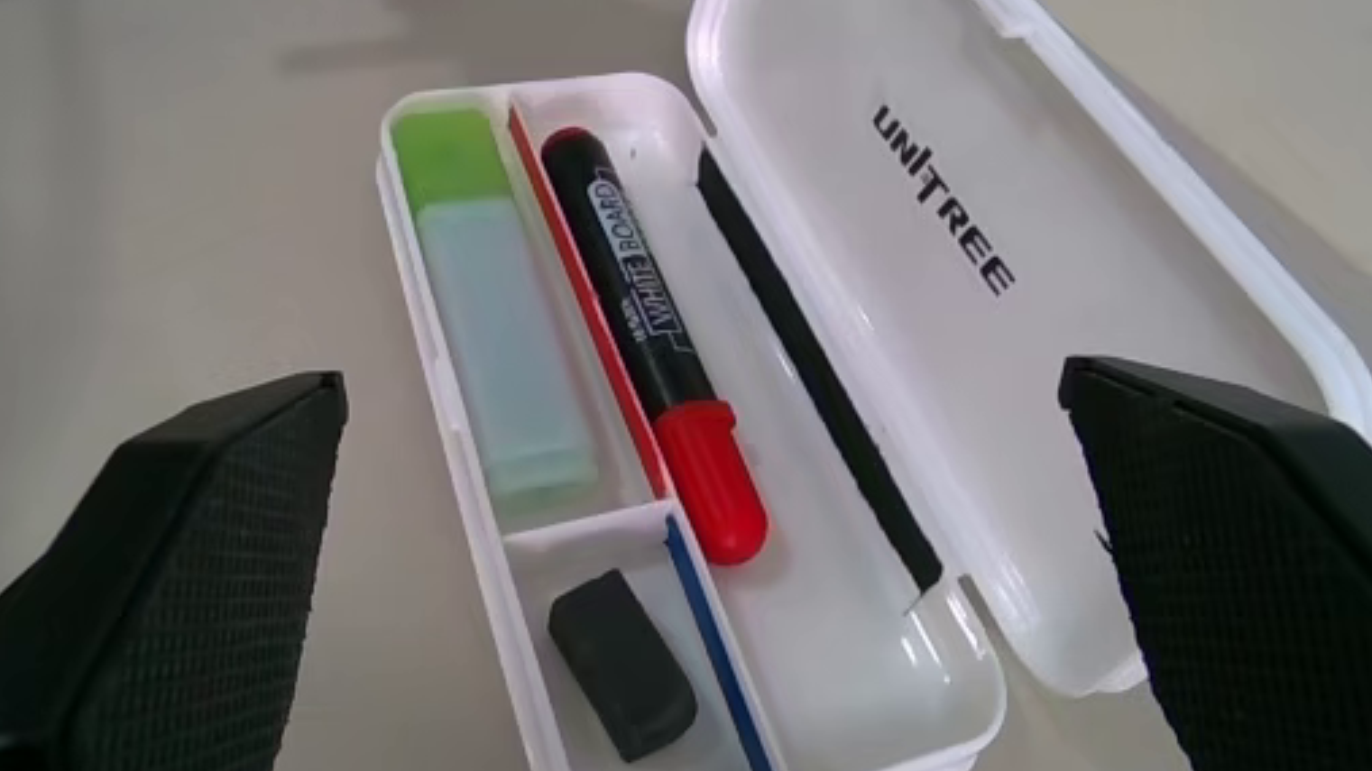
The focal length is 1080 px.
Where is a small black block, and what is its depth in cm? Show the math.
Position in the image: (621, 664)
Opposite edges: (577, 589), (669, 742)
Size in the image = √((669 - 577)² + (742 - 589)²) = 179 px
True size ≈ 3.4 cm
Distance = focal length · true size / size in the image = 1080 · 3.4 / 179 = 20.5 cm
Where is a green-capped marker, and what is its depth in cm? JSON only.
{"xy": [491, 301], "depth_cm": 27.1}
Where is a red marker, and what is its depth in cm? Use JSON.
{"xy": [650, 336], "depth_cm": 25.5}
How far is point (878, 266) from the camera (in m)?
0.256
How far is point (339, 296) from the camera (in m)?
0.275
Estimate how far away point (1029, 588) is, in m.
0.225
